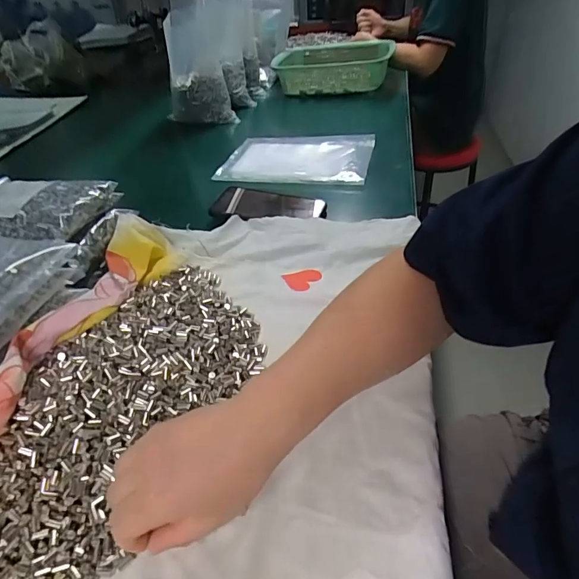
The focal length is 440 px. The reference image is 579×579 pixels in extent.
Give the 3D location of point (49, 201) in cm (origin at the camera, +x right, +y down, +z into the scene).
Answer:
(-28.6, -10.4, 52.1)

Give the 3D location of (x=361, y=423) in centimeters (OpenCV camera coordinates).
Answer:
(6.2, 11.6, 37.7)

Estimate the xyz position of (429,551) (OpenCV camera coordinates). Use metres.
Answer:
(0.092, 0.173, 0.288)

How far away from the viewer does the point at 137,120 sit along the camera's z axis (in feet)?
3.46

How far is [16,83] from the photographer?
52.92 inches

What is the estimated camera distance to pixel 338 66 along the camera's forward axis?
3.467 ft

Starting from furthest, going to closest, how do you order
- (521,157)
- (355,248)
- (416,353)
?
(521,157)
(355,248)
(416,353)

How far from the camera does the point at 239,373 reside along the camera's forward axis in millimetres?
408

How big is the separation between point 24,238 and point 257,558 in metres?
0.40

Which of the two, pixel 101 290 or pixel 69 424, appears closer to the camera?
pixel 69 424

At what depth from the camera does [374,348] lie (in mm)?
312

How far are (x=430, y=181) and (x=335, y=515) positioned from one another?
1.35 meters

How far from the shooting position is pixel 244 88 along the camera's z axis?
3.550ft

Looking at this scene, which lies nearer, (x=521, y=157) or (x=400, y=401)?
(x=400, y=401)

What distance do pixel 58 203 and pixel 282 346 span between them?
321 mm

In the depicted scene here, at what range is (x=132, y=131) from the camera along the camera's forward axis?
103.9cm

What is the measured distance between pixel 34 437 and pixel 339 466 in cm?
24.0

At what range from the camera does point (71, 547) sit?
0.975ft

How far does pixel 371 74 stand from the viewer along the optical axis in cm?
104.1

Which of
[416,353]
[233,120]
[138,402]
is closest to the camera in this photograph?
[416,353]

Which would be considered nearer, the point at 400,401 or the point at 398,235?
the point at 400,401

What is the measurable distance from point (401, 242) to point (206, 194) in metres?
0.73

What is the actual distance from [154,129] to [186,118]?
95mm
